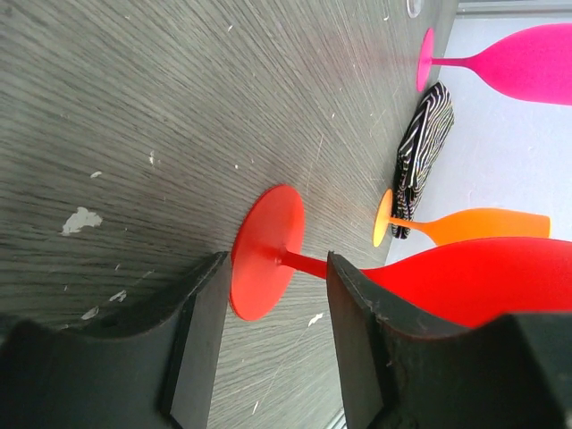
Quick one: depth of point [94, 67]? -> ~84 millimeters
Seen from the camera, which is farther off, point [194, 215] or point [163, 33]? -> Point [194, 215]
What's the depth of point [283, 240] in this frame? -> ~198 millimeters
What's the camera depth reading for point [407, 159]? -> ~423 millimeters
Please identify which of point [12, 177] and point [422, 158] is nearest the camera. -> Point [12, 177]
